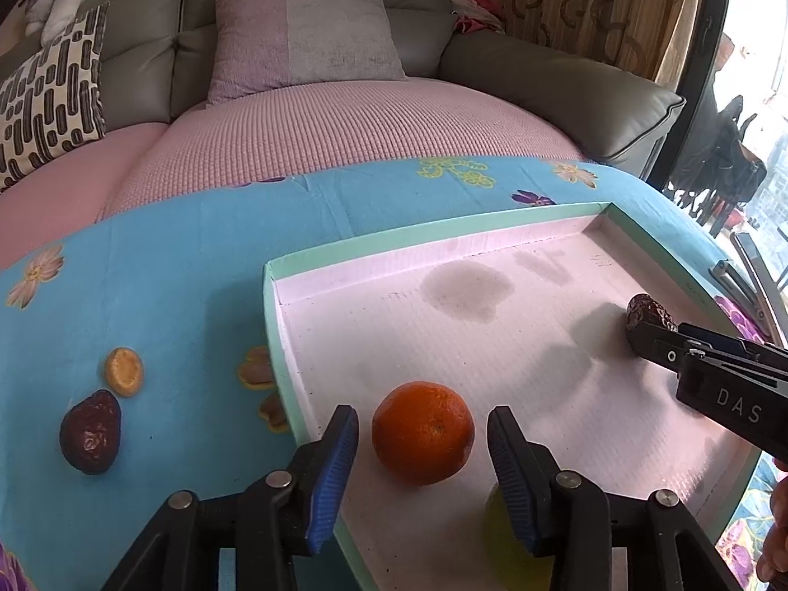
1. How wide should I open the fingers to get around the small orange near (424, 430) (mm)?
37 millimeters
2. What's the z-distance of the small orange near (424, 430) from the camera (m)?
0.111 meters
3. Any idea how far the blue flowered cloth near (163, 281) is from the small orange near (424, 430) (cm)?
19.7 centimeters
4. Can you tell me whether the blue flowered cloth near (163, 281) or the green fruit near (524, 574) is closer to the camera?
the green fruit
